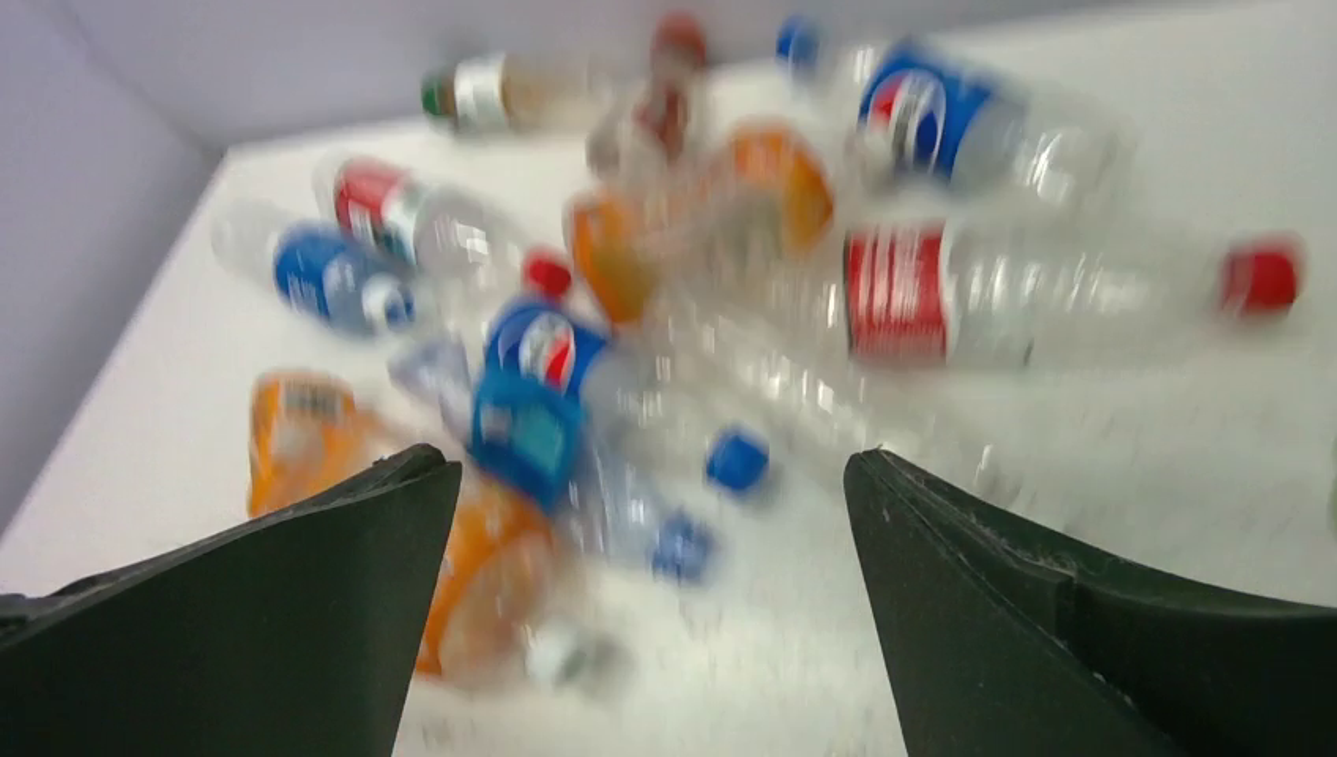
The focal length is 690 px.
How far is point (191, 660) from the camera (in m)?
0.07
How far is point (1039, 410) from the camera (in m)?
0.33
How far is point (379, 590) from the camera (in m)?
0.11
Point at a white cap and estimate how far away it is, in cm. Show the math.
Pixel: (558, 650)
Edge pixels: (559, 619), (559, 685)
Span in the image = 685 - 619 = 66 px
True span ≈ 2.8 cm
Distance = focal length * true span / span in the image = 690 * 2.8 / 66 = 29.3 cm
